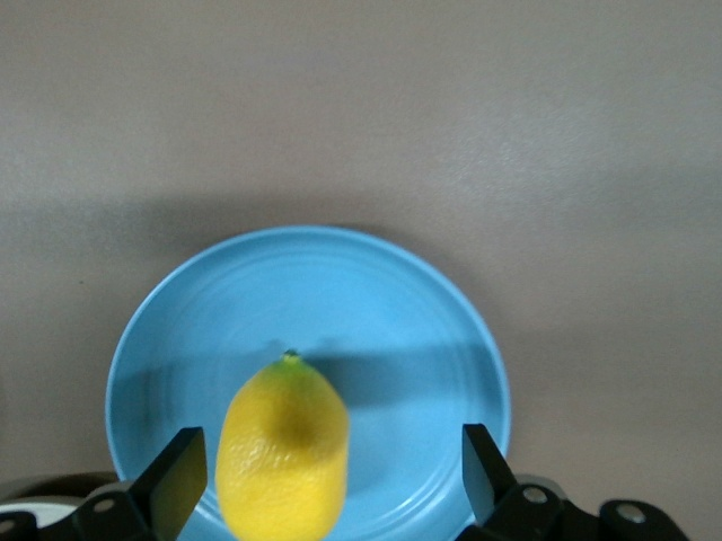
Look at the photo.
distance camera the spot at pixel (x=257, y=451)
Answer: About 17.4 centimeters
Compare the lemon @ (x=283, y=450) with the blue plate @ (x=395, y=327): which one is closer to the camera?
Answer: The lemon
Checking: how far is the blue plate @ (x=395, y=327) from the lemon @ (x=283, y=450)?
Answer: About 8.2 centimeters
Check whether the distance from the camera to the spot at pixel (x=331, y=205) is below 9 centimeters. Answer yes or no.
Answer: No
What's the depth of the spot at pixel (x=505, y=50) in this frame?
Answer: About 20.9 centimeters
